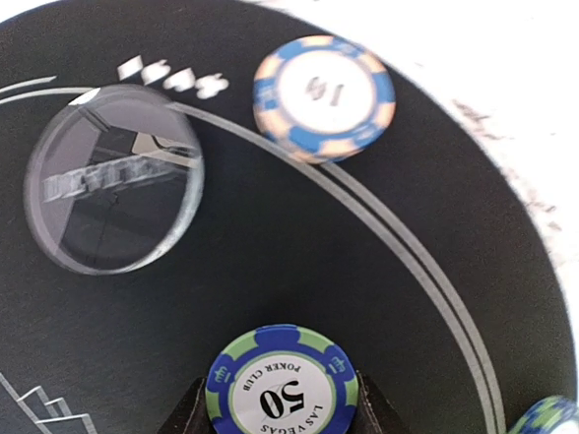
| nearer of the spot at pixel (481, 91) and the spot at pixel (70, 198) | spot at pixel (70, 198) |
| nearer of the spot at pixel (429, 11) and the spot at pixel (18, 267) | spot at pixel (18, 267) |
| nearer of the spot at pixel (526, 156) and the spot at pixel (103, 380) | spot at pixel (103, 380) |
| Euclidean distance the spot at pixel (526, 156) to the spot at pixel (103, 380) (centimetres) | 17.7 |
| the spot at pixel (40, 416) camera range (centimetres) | 8.6 |
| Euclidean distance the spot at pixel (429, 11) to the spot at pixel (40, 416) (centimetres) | 22.6 |
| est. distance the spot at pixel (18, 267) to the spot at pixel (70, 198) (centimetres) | 3.7 |
